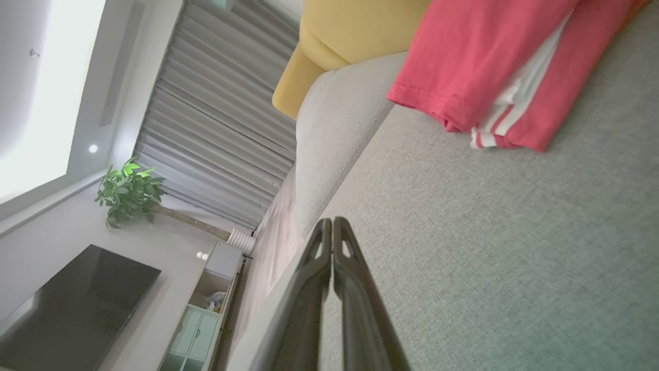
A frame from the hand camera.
Where in the image do you see a potted plant, and how far from the camera (in metres)? -> (128, 190), 2.9 meters
